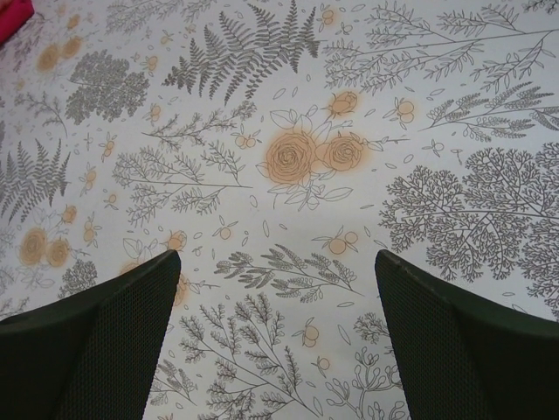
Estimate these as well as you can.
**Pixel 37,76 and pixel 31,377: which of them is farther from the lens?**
Pixel 37,76.

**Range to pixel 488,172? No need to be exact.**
207 millimeters.

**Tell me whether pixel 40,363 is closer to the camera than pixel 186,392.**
Yep.

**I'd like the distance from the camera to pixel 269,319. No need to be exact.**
239 millimeters.

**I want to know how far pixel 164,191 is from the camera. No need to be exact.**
301 millimeters.

